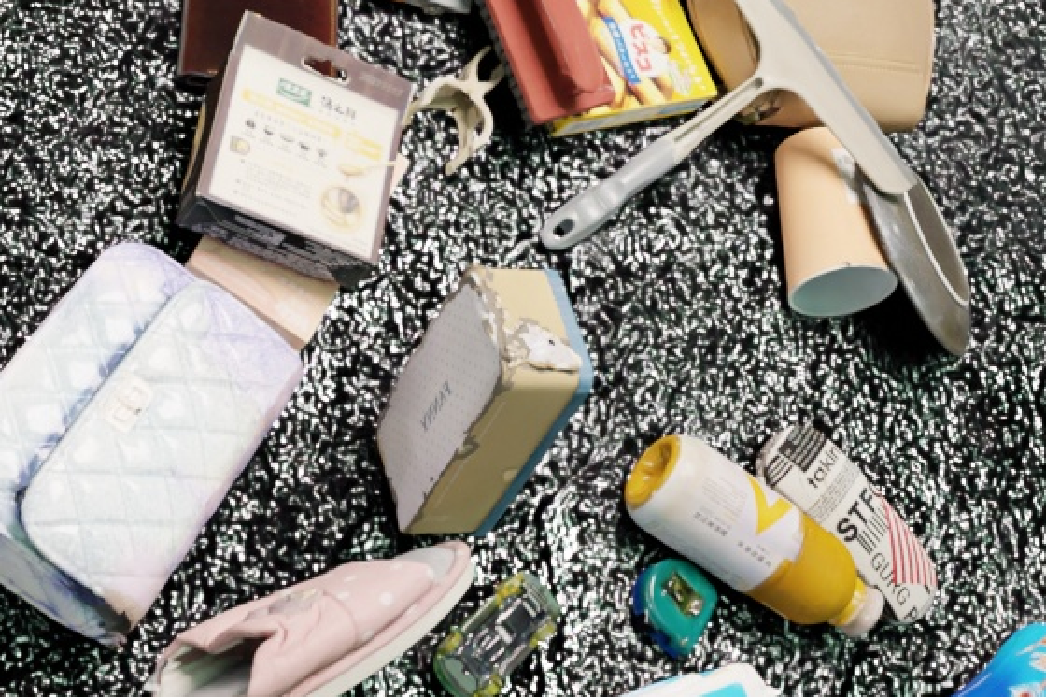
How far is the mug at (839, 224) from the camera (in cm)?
125.0
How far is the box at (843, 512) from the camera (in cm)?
118.1
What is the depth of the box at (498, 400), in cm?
97.8
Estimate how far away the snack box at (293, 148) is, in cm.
100.5
